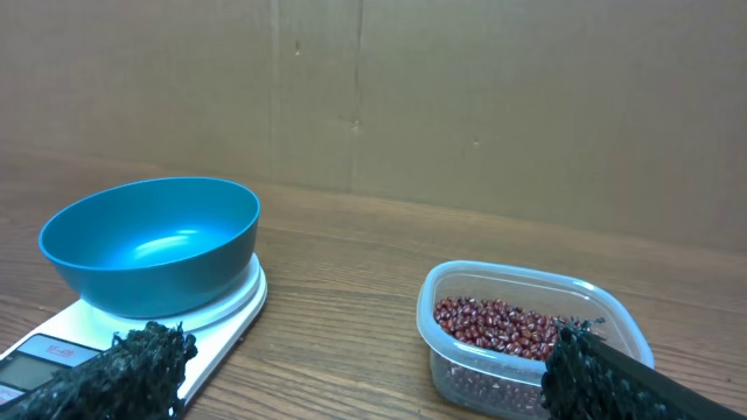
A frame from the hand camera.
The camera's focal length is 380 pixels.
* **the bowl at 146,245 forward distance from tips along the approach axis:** 25.9 centimeters
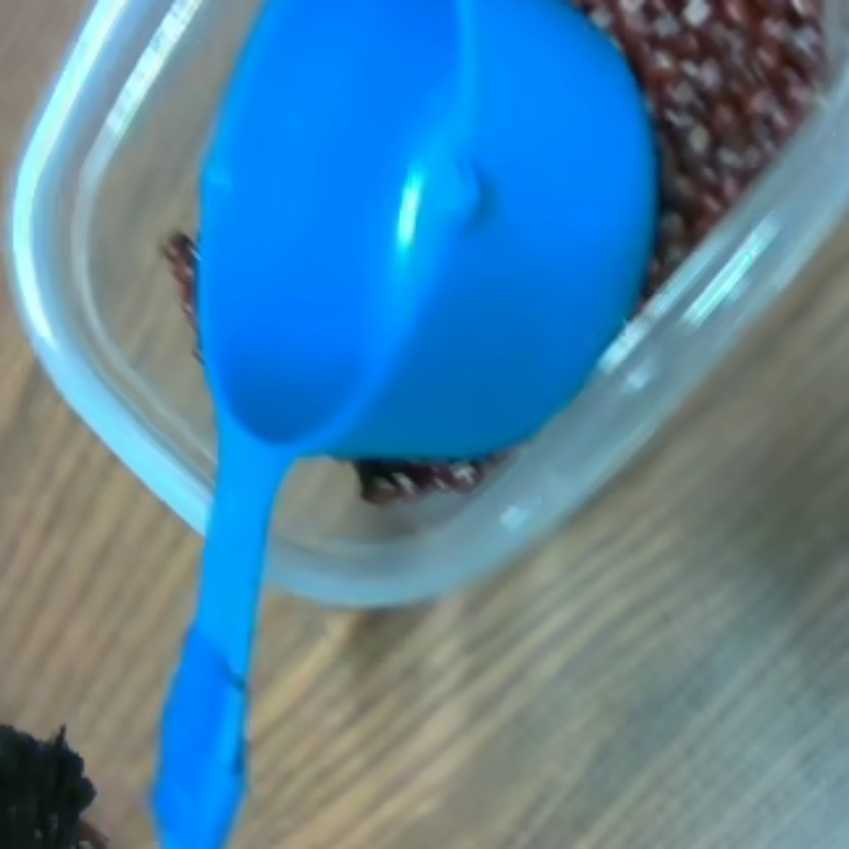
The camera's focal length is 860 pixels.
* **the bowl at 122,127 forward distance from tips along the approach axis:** 9.5 centimeters
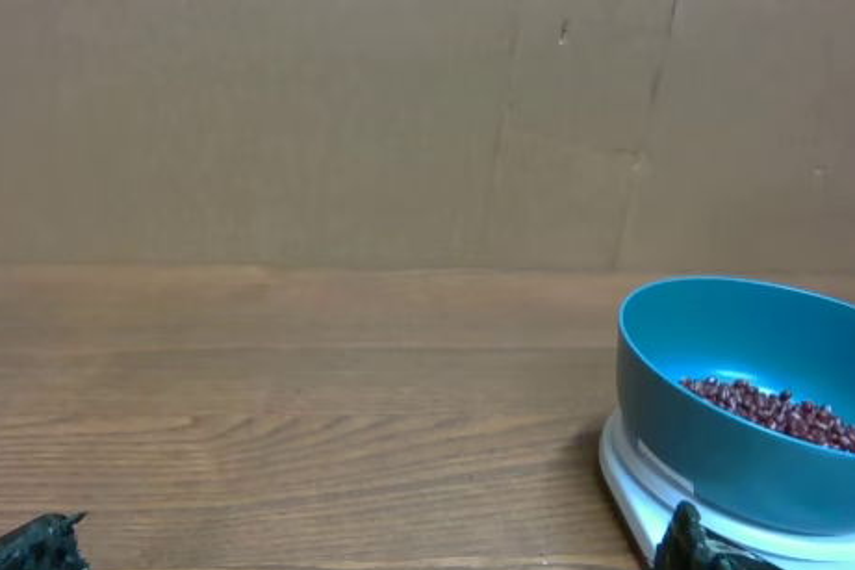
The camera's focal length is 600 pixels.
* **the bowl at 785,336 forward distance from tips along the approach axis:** 26.0 centimeters
